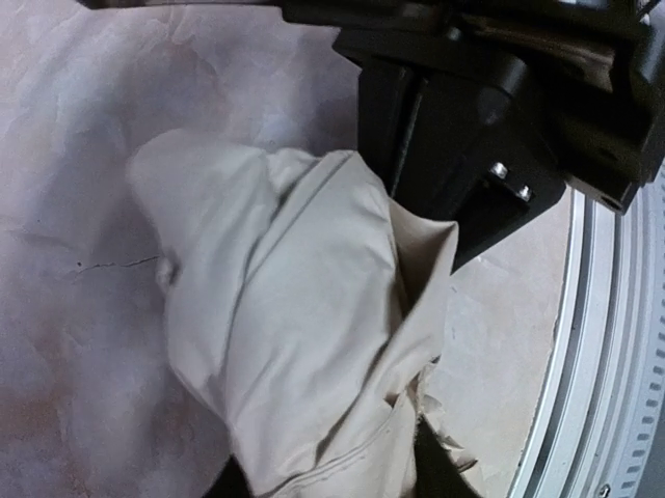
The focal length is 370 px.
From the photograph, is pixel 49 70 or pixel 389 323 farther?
pixel 49 70

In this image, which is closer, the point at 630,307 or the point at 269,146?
the point at 269,146

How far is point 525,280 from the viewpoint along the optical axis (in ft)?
0.483

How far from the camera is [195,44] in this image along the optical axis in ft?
0.433

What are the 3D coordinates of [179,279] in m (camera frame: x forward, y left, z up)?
(0.068, 0.030, -0.006)

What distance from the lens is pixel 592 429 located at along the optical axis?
5.68 inches

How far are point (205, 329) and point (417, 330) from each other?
0.040m

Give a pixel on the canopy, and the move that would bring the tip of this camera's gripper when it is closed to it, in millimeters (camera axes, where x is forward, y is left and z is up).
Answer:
[302, 312], offset (-30, 7, 39)

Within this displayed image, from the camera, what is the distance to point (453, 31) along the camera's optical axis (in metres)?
0.076

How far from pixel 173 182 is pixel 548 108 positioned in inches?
3.44

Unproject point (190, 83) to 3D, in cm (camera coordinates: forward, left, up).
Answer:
(12.9, 5.7, 6.6)

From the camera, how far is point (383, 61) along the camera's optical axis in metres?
0.088

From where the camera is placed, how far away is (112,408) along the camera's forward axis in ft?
0.341

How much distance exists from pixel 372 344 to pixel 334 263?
0.056 ft

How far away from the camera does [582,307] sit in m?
0.153

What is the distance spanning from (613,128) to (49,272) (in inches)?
6.88

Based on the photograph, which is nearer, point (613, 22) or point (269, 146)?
point (613, 22)

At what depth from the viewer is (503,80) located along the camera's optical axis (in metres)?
0.064
